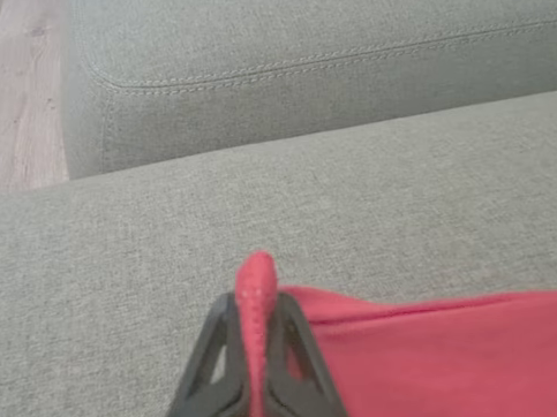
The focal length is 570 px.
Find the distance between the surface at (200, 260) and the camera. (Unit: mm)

Its depth is about 217 mm.

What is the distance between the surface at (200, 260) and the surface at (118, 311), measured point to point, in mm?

About 37 mm.

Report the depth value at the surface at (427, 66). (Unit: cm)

It's about 44.4 cm away.

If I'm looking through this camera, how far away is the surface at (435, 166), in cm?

The camera is 26.2 cm from the surface at (435, 166).

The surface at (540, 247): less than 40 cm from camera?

yes

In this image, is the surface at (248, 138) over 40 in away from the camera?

no

